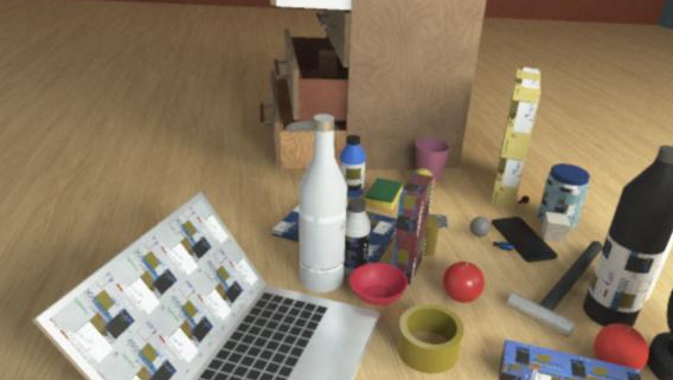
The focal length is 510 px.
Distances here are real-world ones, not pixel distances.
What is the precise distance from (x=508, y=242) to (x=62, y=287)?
2.656 ft

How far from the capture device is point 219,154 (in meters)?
1.352

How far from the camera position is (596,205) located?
1171mm

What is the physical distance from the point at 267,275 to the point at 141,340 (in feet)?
0.926

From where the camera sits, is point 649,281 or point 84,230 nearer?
point 649,281

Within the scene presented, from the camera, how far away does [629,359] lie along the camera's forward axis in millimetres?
678

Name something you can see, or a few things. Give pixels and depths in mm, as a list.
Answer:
- box (412, 224): 840 mm
- sponge (384, 193): 1141 mm
- phone (524, 239): 1018 mm

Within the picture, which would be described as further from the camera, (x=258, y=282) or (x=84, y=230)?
(x=84, y=230)

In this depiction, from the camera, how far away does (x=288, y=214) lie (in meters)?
1.075

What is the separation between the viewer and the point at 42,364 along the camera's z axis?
74.3 cm

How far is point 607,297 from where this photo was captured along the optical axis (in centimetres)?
78.4

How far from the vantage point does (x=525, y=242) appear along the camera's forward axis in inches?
39.79

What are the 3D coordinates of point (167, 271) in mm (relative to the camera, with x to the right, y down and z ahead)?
(-229, 113, 732)

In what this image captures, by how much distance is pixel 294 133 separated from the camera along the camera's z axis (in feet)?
4.066

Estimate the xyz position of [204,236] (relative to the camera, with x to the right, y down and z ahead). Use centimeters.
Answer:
(-19.9, 7.1, 80.7)

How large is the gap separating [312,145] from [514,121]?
0.483m

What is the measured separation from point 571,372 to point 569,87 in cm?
168.4
